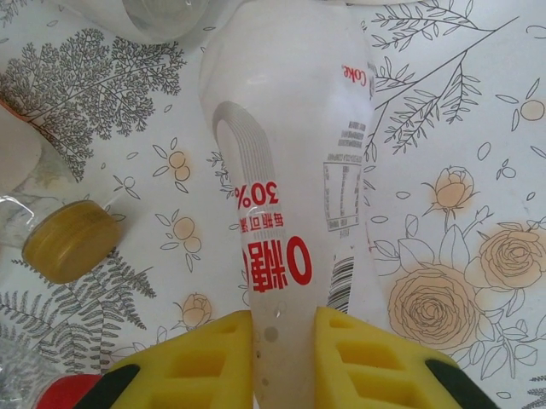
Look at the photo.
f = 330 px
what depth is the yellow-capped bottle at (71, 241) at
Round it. 15 cm
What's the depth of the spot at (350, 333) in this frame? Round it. 8 cm
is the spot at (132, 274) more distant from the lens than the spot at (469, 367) yes
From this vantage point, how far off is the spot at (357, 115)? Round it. 10 cm
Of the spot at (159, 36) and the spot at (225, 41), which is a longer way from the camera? the spot at (159, 36)
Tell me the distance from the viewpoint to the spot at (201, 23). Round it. 18 cm
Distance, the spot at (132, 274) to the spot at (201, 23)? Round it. 14 cm
